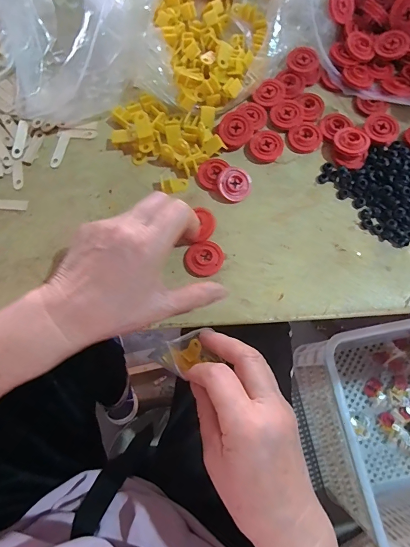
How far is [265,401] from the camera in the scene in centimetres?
23.2

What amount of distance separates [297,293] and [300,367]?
71.4 cm

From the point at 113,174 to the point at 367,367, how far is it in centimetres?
91.9

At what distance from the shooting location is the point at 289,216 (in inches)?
12.82

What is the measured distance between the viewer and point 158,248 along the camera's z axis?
0.823ft

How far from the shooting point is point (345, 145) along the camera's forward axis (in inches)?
12.94

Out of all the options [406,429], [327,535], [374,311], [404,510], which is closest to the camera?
[327,535]

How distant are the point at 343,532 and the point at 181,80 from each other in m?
1.076

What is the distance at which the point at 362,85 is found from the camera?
1.154ft

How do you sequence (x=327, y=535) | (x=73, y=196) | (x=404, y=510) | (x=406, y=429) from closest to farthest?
1. (x=327, y=535)
2. (x=73, y=196)
3. (x=404, y=510)
4. (x=406, y=429)

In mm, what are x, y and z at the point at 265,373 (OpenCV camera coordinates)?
(42, 70, 245)

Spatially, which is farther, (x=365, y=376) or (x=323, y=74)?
(x=365, y=376)

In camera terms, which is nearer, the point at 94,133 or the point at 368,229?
the point at 368,229

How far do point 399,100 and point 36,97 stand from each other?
356mm

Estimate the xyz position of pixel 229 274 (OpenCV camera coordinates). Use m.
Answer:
(0.022, 0.001, 0.309)

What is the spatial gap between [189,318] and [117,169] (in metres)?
0.165

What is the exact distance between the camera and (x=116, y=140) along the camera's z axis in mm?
337

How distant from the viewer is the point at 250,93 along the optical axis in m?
0.350

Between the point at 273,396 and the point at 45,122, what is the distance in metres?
0.333

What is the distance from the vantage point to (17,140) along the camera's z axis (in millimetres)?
343

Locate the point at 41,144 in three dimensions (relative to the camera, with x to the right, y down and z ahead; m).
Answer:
(-0.163, -0.129, 0.347)

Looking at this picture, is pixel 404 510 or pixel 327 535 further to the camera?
pixel 404 510

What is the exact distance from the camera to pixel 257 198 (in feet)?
1.085
